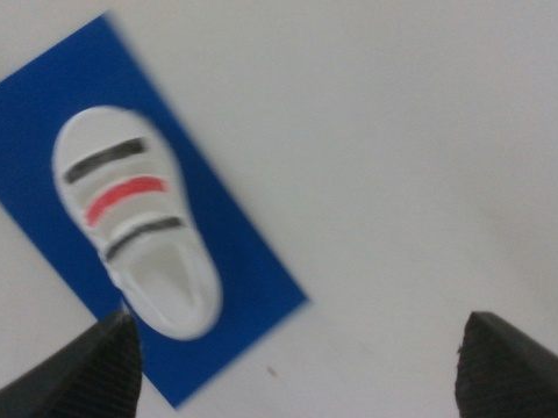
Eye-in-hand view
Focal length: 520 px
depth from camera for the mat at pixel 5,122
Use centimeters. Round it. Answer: 27 cm.
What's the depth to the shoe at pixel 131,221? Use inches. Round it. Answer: 10 in.
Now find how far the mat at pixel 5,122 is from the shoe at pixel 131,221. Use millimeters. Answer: 90 mm.
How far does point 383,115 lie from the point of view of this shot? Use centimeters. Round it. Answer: 32 cm.
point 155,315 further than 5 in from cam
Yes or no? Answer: Yes.
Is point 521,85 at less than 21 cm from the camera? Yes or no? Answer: No.
